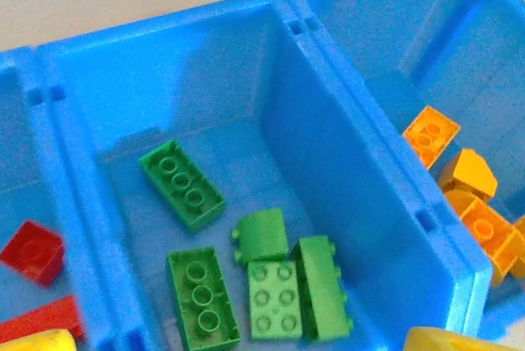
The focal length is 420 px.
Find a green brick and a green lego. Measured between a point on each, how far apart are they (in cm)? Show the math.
Green brick: pixel (209, 331), depth ≈ 24.5 cm
Green lego: pixel (179, 179), depth ≈ 29.9 cm
Offset across the image ≈ 9.3 cm
Depth offset = 29.9 - 24.5 = 5.4 cm
Straight-line distance = sqrt(offset across the image^2 + depth offset^2) = sqrt(9.3^2 + 5.4^2) = 10.8 cm
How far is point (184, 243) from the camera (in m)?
0.295
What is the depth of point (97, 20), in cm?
37.3
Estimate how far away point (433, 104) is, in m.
0.358
